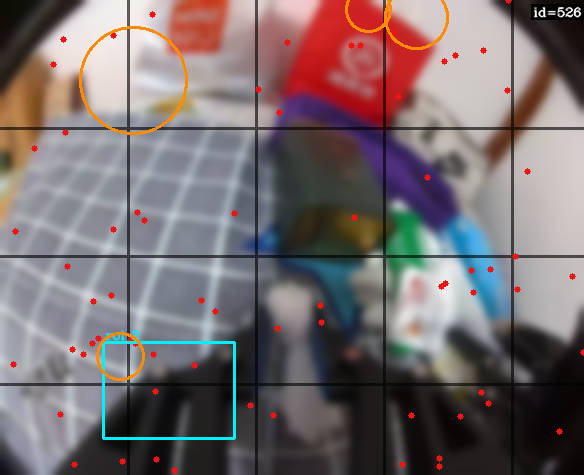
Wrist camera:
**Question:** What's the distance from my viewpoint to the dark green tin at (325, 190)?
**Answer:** Approximately 0.137 metres

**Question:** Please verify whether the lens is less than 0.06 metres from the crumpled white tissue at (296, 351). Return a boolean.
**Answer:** False

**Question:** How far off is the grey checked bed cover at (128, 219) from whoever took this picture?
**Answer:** Approximately 0.140 metres

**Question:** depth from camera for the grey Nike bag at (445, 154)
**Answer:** Approximately 0.380 metres

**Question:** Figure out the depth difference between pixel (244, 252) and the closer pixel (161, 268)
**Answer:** Approximately 0.028 metres

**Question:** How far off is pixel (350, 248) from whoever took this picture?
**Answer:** Approximately 0.174 metres

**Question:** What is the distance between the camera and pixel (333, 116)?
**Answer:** Approximately 0.360 metres

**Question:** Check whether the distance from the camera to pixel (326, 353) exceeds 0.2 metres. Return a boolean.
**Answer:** False

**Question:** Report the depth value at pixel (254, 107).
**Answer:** Approximately 0.308 metres

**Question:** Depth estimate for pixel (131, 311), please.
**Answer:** Approximately 0.109 metres

